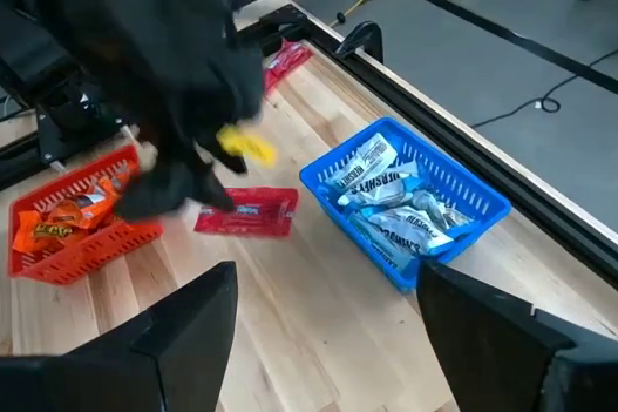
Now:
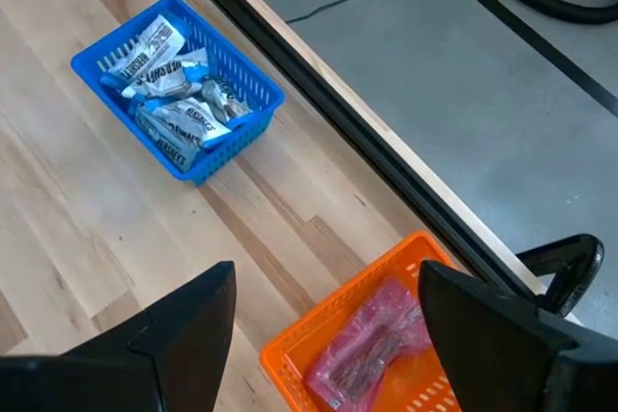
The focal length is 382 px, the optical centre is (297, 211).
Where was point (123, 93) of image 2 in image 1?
[339, 201]
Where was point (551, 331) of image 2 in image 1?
on the gripper
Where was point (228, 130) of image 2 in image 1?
[450, 239]
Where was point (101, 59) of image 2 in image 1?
[321, 171]
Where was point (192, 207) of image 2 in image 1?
[401, 317]
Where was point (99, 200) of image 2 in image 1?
[306, 301]
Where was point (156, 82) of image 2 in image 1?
[371, 192]
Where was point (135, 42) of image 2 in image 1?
[350, 157]
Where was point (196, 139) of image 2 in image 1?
[415, 245]
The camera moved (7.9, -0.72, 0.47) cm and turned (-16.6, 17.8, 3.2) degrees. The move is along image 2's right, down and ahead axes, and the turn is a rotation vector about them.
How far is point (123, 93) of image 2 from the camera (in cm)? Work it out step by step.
Same point in image 1: (339, 201)
Lens distortion: small
Corrected for the turn = (339, 201) rotated by (16.6, -17.8, -3.2) degrees = (213, 85)
Shift in x = 213 - 123 = 90 px
Pixels from centre = 213 - 297 = -84 px
Depth = (focal length * move right - pixels from centre * move ahead) / shift = (382 * 7.9 - (-84) * 0.47) / 90 = (3017.8 - (-39.48)) / 90 = 3057.28 / 90 = 34.0 cm
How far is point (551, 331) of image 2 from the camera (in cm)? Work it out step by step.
Same point in image 1: it moves with the camera, so can't triangulate
Estimated depth: about 6.6 cm
